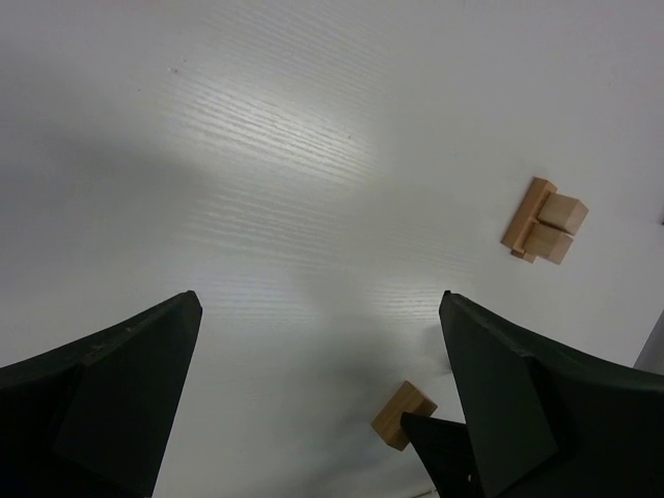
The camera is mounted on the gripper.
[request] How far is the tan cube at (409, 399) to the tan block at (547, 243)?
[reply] Approx. 20.8 cm
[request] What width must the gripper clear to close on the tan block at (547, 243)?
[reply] Approx. 4.0 cm
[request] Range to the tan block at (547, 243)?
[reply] Approx. 40.0 cm
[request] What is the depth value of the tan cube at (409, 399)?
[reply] Approx. 40.9 cm
